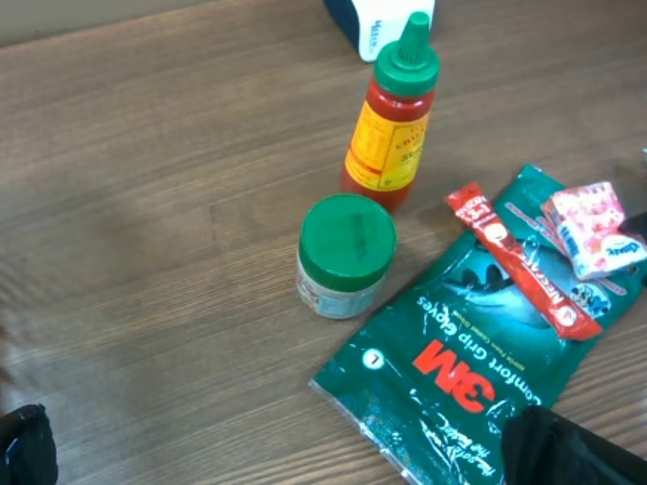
The gripper needs to line up with the green lid at (x=349, y=236); what side-to-side move does that take?
(A) left by 4.3 cm
(B) right by 4.3 cm
(B)
The gripper needs to line up with the bottle at (x=382, y=157); what side-to-side move does that take?
(A) right by 7.1 cm
(B) left by 7.1 cm
(A)
The gripper needs to line up with the green pouch at (x=454, y=358); what side-to-side move does that take?
(A) right by 12.6 cm
(B) left by 12.6 cm
(A)
how far till the fingertips are even with the green lid at (x=349, y=236)
(A) 8.2 cm
(B) 13.7 cm
(C) 38.6 cm
(D) 23.0 cm
(D)
Advance the TCP 20 cm along its approach direction: would it remain short of the bottle at (x=382, y=157)?
(A) No
(B) Yes
(B)
